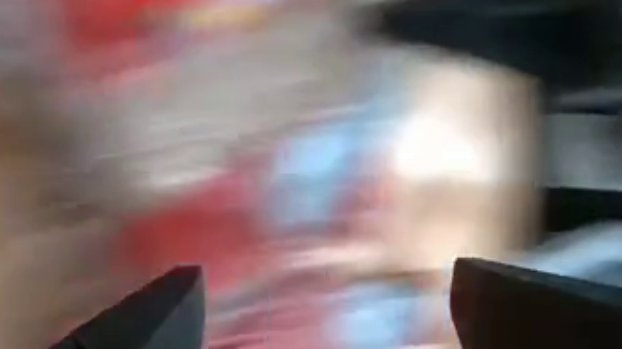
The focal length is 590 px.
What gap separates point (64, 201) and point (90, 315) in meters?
0.029

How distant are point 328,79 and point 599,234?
434 mm

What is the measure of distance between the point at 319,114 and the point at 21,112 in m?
0.122

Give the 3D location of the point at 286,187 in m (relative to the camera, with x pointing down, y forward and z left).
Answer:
(0.004, 0.206, 0.009)

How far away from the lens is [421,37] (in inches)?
8.67

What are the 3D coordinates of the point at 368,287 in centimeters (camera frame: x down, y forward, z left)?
(5.0, 26.5, -2.5)

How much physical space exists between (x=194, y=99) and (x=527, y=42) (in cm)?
11.8

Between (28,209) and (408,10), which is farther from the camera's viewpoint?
(408,10)

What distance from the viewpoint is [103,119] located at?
13.7 centimetres

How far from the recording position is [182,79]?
0.159 m

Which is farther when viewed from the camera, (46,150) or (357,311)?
(357,311)

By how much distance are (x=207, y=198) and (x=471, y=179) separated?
0.256 m

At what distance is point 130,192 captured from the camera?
0.146 meters

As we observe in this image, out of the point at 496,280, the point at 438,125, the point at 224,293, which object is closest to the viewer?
the point at 496,280

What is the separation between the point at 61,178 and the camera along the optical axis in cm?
12.7

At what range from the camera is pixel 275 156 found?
19.9cm

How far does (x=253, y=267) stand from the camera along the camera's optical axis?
0.191 meters

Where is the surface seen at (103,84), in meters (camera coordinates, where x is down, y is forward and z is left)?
(-0.021, 0.136, 0.049)

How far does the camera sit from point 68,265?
13.0cm

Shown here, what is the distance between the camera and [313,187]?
221mm

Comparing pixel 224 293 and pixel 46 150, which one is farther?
pixel 224 293

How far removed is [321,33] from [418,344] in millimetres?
177

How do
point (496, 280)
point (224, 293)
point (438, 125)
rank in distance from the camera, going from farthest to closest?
point (438, 125), point (224, 293), point (496, 280)
